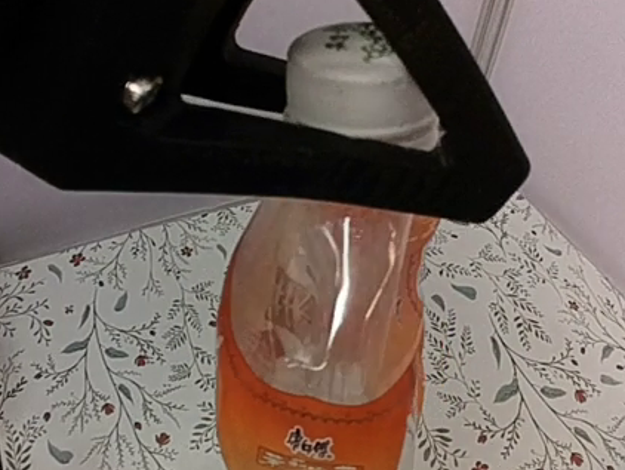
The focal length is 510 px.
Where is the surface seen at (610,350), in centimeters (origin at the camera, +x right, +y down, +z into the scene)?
(34.3, 13.0, 50.0)

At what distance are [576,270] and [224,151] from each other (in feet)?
2.064

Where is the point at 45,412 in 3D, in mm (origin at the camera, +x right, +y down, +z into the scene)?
(-233, 154, 378)

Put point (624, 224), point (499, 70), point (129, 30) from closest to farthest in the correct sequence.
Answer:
1. point (129, 30)
2. point (624, 224)
3. point (499, 70)

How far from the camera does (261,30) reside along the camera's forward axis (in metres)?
0.526

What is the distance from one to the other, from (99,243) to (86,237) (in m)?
0.059

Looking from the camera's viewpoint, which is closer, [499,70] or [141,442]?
[141,442]

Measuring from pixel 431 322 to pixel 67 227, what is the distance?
432mm

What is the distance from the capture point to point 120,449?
0.368 m

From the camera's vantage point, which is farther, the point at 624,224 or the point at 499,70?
the point at 499,70

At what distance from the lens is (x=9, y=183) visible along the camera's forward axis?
48.6cm

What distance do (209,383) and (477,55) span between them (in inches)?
22.88

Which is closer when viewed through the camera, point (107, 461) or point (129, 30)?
point (129, 30)

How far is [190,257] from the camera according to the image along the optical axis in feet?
1.745

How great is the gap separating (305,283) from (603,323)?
565mm

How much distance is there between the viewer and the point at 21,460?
34.2 cm

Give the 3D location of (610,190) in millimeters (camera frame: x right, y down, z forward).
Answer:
(385, -60, 574)

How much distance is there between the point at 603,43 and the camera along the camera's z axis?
1.721ft

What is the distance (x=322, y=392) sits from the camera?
0.097 metres

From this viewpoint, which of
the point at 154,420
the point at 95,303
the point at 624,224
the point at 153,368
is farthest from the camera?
the point at 624,224

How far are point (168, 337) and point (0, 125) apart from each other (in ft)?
1.370

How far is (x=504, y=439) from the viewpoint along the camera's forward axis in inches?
16.29

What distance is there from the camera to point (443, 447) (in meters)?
0.405
